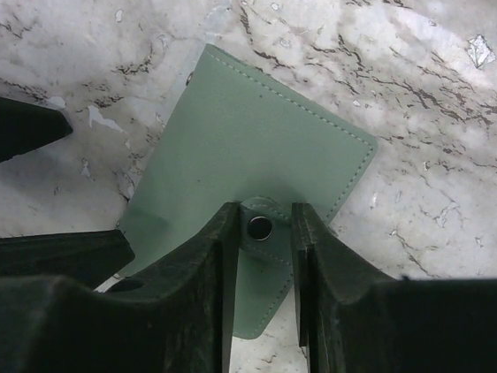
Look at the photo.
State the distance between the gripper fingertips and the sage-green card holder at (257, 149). 26 mm
